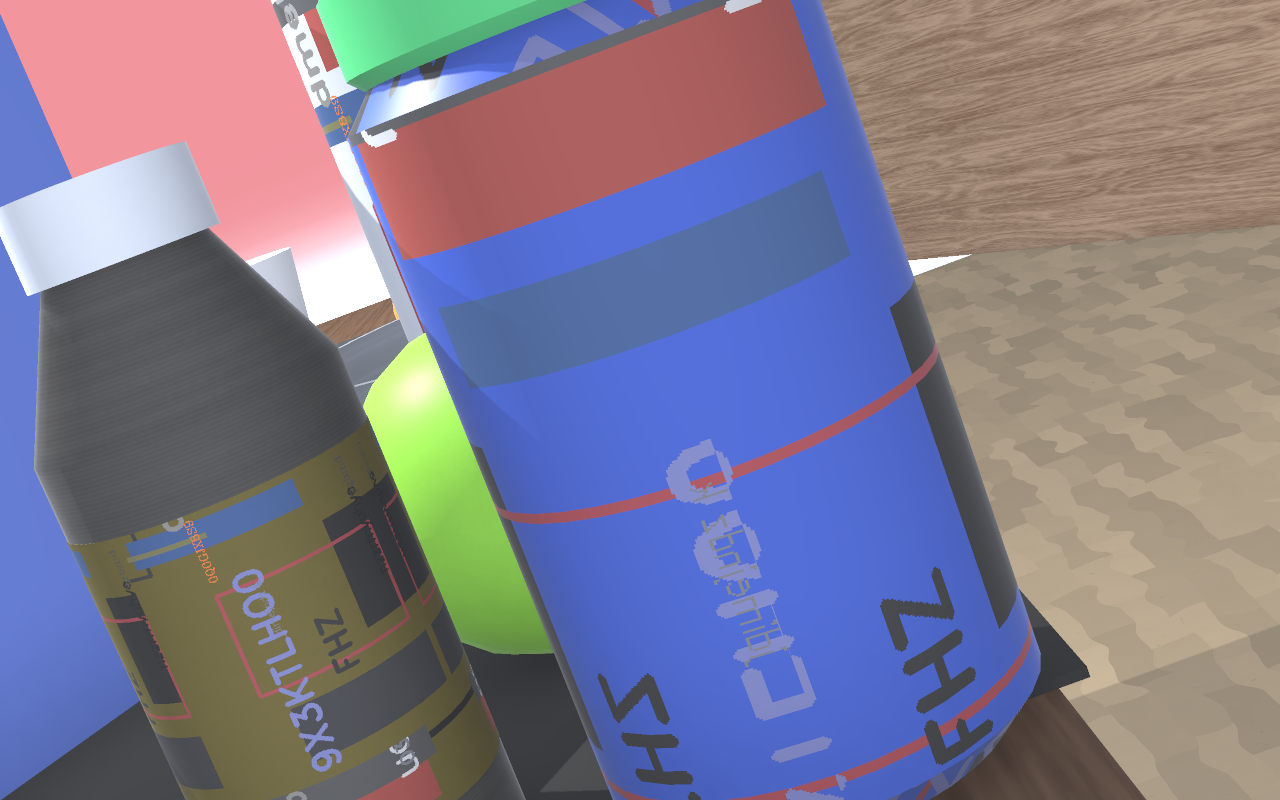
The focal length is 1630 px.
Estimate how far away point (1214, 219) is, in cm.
408.1
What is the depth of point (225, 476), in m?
0.229
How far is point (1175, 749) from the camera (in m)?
1.798
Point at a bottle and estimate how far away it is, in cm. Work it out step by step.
Pixel: (236, 509)
Edge pixels: (83, 577), (382, 453)
Size in the image = √((382 − 83)² + (577 − 453)²) = 324 px
True size ≈ 4.7 cm
Distance from the camera = focal length × true size ÷ size in the image = 1630 × 4.7 ÷ 324 = 23.6 cm
